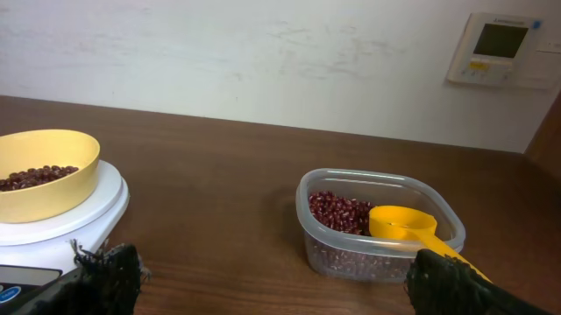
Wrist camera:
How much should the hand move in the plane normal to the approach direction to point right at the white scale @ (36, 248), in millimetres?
It's 223 mm left and 113 mm down.
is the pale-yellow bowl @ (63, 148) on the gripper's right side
no
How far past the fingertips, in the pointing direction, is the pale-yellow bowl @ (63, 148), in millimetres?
Around 231 mm to go.
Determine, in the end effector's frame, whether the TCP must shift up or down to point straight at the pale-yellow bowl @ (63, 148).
Go down.
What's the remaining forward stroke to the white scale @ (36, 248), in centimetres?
12.8 cm in the pointing direction.
